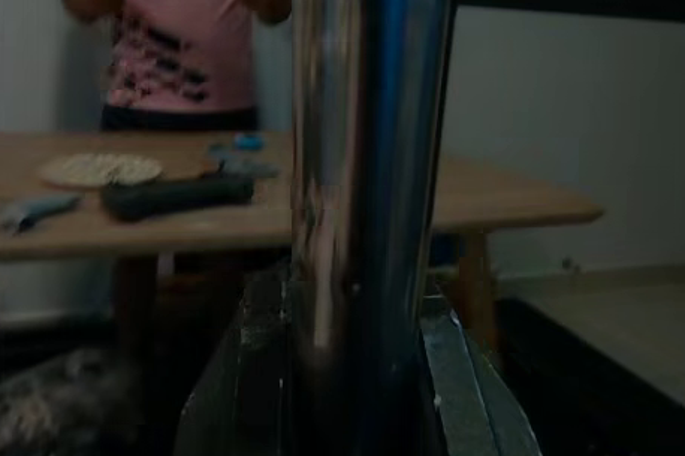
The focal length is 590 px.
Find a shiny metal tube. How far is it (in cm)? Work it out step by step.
Position in the image: (362, 299)
Endpoints: (293, 207), (431, 209)
Apparent span = √((431 − 293)² + (209 − 207)²) = 138 px
Real span ≈ 1.6 cm
Distance from the camera = focal length × real span / apparent span = 590 × 1.6 / 138 = 6.8 cm
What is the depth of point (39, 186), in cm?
76.1
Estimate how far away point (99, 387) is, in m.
1.194
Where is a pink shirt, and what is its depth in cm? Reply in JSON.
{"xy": [183, 33], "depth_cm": 108.1}
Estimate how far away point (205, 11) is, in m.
1.081
